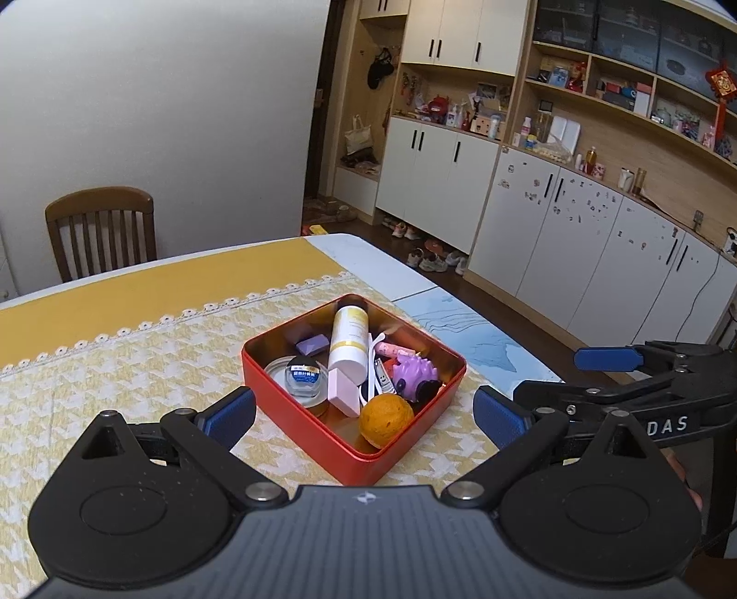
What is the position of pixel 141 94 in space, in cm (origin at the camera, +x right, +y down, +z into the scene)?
(-73.0, -69.3, 78.6)

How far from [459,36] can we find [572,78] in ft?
2.631

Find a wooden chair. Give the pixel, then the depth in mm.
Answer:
(101, 231), 904 mm

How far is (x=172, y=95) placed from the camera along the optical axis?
2.830 ft

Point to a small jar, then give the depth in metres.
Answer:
(299, 376), 0.340 metres

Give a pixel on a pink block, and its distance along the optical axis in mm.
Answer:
(342, 392), 350 mm

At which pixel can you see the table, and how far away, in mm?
(349, 249), 724 mm

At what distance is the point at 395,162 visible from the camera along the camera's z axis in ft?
8.269

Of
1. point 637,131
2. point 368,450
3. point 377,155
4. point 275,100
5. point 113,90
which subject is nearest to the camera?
point 368,450

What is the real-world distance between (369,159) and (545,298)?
205.2cm

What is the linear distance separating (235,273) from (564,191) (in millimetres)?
1817

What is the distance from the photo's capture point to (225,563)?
0.039m

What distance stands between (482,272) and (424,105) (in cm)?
145.1

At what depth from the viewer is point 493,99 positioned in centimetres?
205.7

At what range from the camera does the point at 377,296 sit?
58.1 cm

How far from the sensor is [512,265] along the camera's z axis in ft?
6.651

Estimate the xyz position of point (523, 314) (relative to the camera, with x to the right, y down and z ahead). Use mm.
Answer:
(1009, 46, 2048)

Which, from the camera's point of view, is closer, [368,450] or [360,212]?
[368,450]

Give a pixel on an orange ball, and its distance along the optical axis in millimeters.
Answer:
(386, 418), 300 millimeters

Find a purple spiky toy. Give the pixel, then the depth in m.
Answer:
(415, 376), 0.360 m

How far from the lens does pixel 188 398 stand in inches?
13.36

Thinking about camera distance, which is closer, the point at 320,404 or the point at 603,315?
the point at 320,404

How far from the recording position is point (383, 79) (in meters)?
2.677
